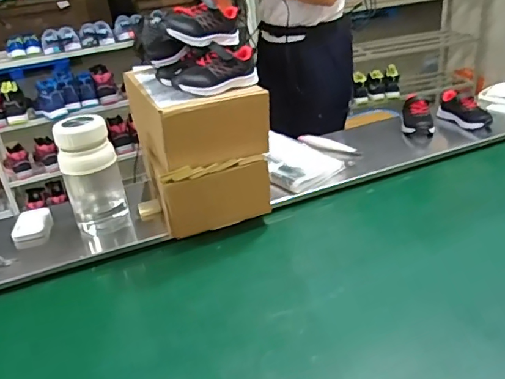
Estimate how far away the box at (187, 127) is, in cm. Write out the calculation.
Edges: (130, 113), (269, 113)
Physical span ≈ 26.3 cm
Span in pixels = 269 - 130 = 139 px
Focal length ≈ 480 px
Distance = focal length · physical span / span in pixels = 480 · 26.3 / 139 = 90.8 cm
